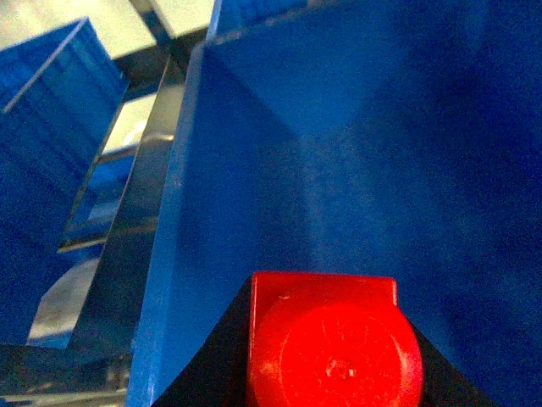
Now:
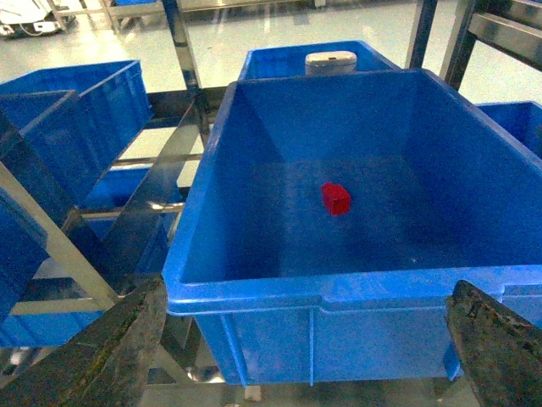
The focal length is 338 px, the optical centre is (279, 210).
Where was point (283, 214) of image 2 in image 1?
[307, 231]
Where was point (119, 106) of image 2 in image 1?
[77, 92]
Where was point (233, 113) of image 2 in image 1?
[200, 108]
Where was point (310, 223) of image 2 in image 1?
[347, 242]
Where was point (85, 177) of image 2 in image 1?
[53, 210]
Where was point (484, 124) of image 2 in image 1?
out of view
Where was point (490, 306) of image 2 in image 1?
on the gripper
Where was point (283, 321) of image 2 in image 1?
out of view
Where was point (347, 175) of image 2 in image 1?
[390, 145]
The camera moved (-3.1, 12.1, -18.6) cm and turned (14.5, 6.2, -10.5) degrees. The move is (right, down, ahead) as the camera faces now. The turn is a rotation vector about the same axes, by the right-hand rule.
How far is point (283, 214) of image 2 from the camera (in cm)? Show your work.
Match in image 1: (307, 231)
Lens distortion: small
With the camera's turn undone = (307, 231) rotated by (-14.5, -6.2, 10.5) degrees = (258, 321)
Disparity in y = 321 - 214 = 107 px
Pixels from centre = 321 - 210 = 111 px
Depth = (focal length * move down - pixels from centre * move ahead) / disparity = (338 * 12.1 - 111 * (-18.6)) / 107 = (4089.8 - (-2064.6)) / 107 = 6154.4 / 107 = 57.5 cm
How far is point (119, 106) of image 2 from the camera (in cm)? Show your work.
Match in image 1: (77, 92)
Lens distortion: small
With the camera's turn undone = (77, 92) rotated by (-14.5, -6.2, 10.5) degrees = (58, 139)
Disparity in x = 58 - 119 = -61 px
Pixels from centre = 58 - 279 = -221 px
Depth = (focal length * move right - pixels from centre * move ahead) / disparity = (338 * (-3.1) - (-221) * (-18.6)) / (-61) = (-1047.8 - 4110.6) / (-61) = -5158.4 / (-61) = 84.6 cm
